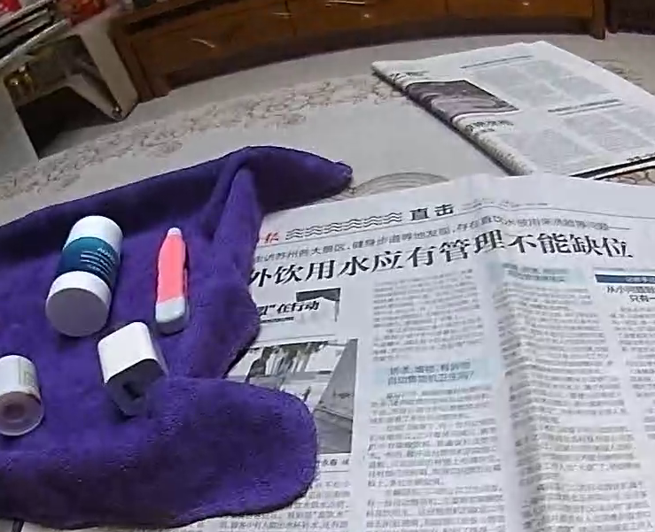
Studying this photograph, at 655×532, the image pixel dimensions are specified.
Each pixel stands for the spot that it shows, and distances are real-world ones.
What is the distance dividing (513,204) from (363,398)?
5.69 inches

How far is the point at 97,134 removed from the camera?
195.6 centimetres

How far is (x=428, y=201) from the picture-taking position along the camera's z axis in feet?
1.01

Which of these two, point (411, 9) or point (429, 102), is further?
point (411, 9)

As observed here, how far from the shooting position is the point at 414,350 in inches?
8.99

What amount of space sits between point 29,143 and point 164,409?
70.51 inches

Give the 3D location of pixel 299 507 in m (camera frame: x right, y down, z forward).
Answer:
(-0.010, 0.086, 0.181)

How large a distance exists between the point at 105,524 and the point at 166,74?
2.14m

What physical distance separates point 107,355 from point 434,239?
0.557 ft

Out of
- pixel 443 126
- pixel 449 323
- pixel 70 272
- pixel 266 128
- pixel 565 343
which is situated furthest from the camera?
pixel 266 128

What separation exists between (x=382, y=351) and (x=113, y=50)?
212.3cm

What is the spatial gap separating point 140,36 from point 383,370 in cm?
210.1

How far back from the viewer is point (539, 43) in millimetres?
525

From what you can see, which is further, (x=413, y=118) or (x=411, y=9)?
(x=411, y=9)

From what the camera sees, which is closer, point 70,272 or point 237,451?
point 237,451

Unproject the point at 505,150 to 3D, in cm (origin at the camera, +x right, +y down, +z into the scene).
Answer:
(11.3, -7.9, 33.6)

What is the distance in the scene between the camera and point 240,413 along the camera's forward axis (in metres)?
0.19

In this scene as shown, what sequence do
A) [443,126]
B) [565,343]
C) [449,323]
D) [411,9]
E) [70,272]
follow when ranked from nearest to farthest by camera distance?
[565,343] → [449,323] → [70,272] → [443,126] → [411,9]

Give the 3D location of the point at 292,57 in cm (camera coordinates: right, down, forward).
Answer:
(-12.6, -82.1, 201.3)

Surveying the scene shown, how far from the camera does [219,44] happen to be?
77.44 inches

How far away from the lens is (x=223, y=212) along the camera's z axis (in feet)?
0.93

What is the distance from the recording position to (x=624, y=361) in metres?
0.20

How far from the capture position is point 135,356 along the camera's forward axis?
8.55 inches
